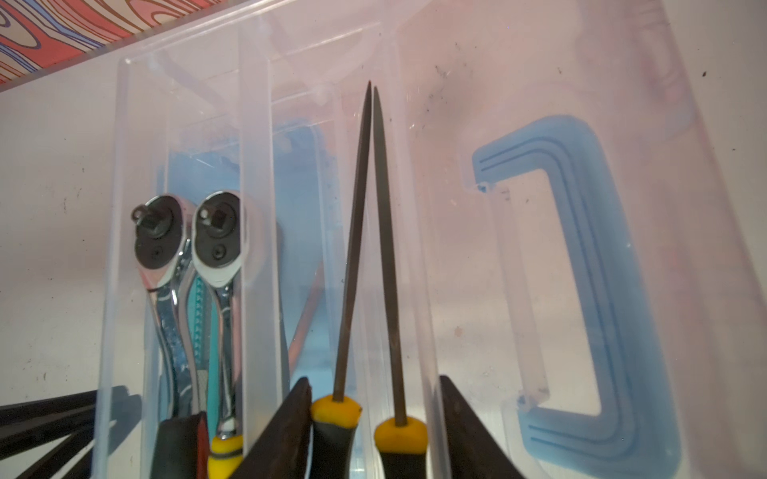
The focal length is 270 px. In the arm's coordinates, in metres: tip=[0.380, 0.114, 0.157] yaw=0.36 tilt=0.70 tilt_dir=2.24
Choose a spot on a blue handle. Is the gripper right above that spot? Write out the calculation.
Blue handle: at (614, 290)
Going straight down, the gripper lands at: (365, 391)
Offset right in the picture ≈ 0.154 m
Offset up in the picture ≈ 0.032 m
Picture right, in the arm's axes = (cos(yaw), sin(yaw)) = (cos(0.36), sin(0.36)) = (0.936, 0.352)
Picture up, in the arm's axes = (-sin(yaw), cos(yaw)) = (-0.352, 0.936)
Move = offset right · picture right + offset up · picture up = 0.154 · (0.936, 0.352) + 0.032 · (-0.352, 0.936) = (0.133, 0.084) m
Target = tip + move = (0.380, 0.114) + (0.133, 0.084) = (0.513, 0.198) m
Distance to move = √(0.133² + 0.084²) = 0.157 m
Lined up (within 0.02 m)? 0.157 ≥ 0.02, so no
